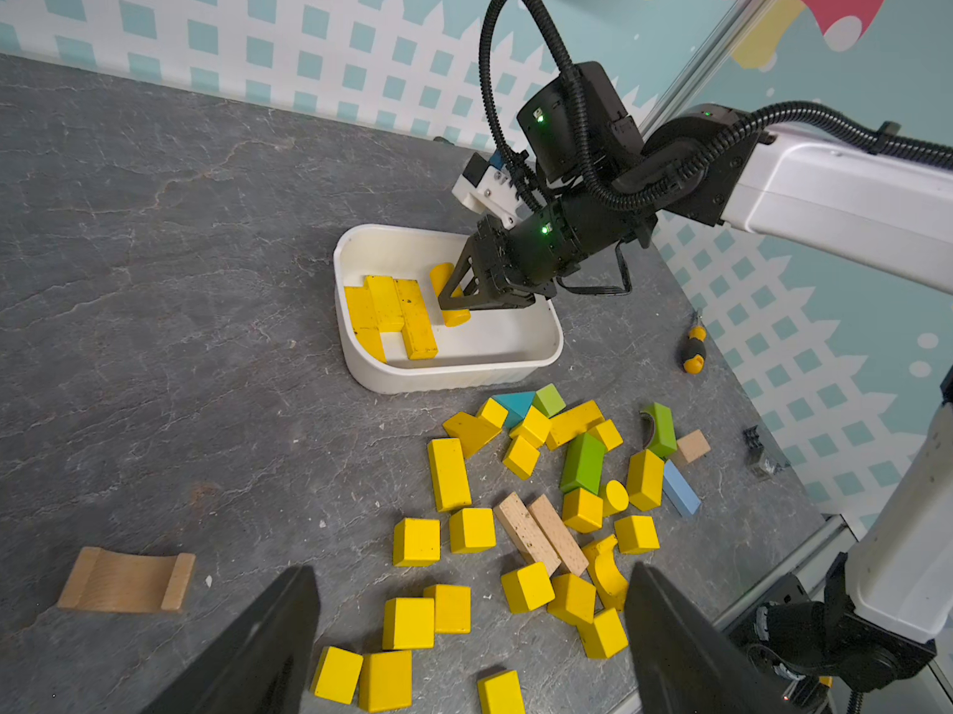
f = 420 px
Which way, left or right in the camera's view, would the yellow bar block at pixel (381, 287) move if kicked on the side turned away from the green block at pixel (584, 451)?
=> right
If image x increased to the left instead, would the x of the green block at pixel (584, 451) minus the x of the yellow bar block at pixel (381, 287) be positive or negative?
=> negative
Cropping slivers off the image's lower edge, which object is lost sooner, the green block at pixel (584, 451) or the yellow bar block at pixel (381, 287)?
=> the green block
